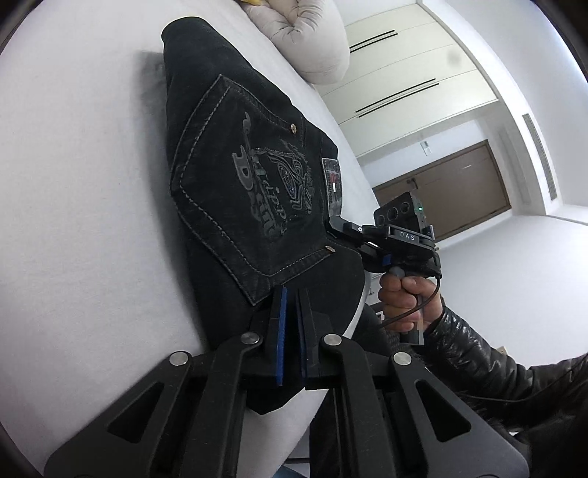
**Question:** How far into the scene is point [473, 194], counting from the camera? No need to be exact.
**Answer:** roughly 2.2 m

**Question:** How far into the scene is point [481, 189], counting from the camera? No need to be exact.
**Answer:** roughly 2.2 m

**Question:** How far into the scene is point [395, 68], counting from the camera? No need to be exact.
**Answer:** roughly 1.8 m

**Question:** How far into the scene is point [459, 200], counting from the camera? No need to be exact.
**Answer:** roughly 2.3 m

**Question:** How far into the scene is point [337, 113], counting from the camera? No need to be exact.
**Answer:** roughly 2.3 m

**Question:** Let me check the distance from point [459, 200] to point [395, 68]. No need to be exact.
**Answer:** roughly 1.8 m

**Question:** How distant is point [254, 368] from point [473, 194]? No need to be exact.
**Answer:** roughly 3.3 m

